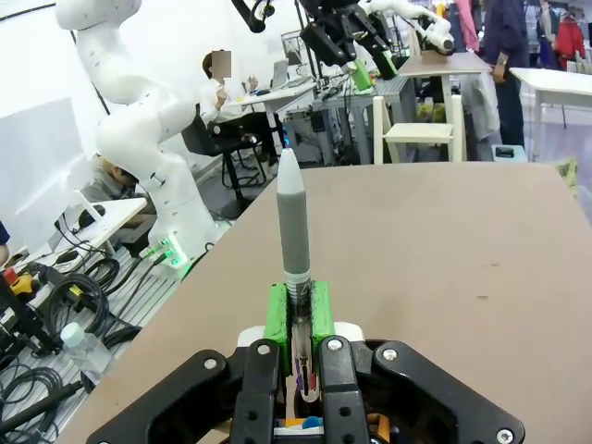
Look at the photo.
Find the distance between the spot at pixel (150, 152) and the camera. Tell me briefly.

Roughly 61.6cm.

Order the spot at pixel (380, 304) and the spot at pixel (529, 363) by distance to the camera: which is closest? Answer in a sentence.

The spot at pixel (529, 363) is closer.

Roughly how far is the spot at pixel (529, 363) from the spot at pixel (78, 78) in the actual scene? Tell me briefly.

Roughly 267.5cm.

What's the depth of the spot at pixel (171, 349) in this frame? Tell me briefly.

36.3cm from the camera.

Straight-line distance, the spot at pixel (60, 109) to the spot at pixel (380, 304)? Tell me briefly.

Estimated: 114.6cm.

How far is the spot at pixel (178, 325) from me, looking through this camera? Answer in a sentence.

It's roughly 39.8cm from the lens.

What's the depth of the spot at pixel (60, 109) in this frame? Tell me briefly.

Roughly 88.5cm from the viewpoint.

